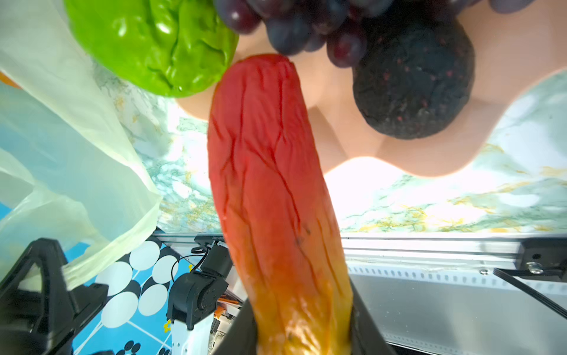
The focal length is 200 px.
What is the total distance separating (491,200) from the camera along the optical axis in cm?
20.0

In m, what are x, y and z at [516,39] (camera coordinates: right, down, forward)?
(0.103, -0.060, 0.094)

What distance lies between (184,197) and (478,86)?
44.4 centimetres

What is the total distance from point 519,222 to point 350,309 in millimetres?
254

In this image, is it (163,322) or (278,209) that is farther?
(163,322)

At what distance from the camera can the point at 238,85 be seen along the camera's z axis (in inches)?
2.74

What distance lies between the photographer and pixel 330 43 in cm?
8.8

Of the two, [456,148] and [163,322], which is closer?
[456,148]

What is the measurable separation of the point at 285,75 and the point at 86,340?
772mm

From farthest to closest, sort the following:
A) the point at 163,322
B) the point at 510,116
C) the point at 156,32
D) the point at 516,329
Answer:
the point at 163,322
the point at 516,329
the point at 510,116
the point at 156,32

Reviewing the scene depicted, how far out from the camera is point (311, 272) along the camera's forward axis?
0.07m

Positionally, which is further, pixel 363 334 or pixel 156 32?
pixel 156 32

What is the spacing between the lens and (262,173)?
0.217 ft

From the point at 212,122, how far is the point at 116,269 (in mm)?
715

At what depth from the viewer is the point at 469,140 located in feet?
0.36

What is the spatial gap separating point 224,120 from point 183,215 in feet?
1.53

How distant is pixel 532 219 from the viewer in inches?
7.88

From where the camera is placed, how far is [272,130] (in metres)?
0.07

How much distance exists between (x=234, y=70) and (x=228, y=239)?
5.7 cm

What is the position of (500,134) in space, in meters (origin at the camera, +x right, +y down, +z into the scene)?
(0.162, -0.029, 0.159)

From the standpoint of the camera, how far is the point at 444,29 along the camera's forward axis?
8.2 centimetres

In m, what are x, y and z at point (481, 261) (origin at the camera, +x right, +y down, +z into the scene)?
(0.241, 0.110, 0.262)

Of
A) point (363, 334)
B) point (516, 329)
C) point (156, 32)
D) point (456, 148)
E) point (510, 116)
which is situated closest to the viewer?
point (363, 334)
